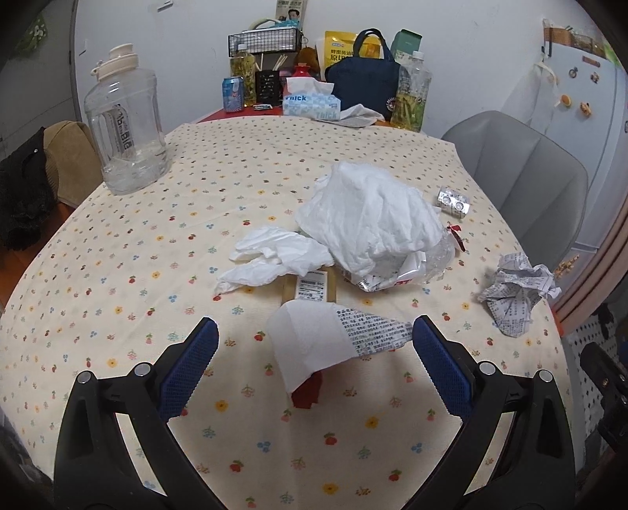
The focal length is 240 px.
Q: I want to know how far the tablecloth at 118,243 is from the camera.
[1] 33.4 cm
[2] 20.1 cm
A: [2]
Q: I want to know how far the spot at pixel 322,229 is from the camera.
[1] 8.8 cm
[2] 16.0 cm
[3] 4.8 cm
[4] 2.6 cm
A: [2]
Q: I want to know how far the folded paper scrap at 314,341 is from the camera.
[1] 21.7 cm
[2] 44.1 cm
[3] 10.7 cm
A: [3]
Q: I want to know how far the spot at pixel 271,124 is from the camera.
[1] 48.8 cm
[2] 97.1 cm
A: [1]
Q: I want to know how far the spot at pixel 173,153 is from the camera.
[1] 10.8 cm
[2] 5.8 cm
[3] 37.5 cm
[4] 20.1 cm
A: [3]
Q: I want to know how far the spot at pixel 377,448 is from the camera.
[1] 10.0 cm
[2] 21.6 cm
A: [1]
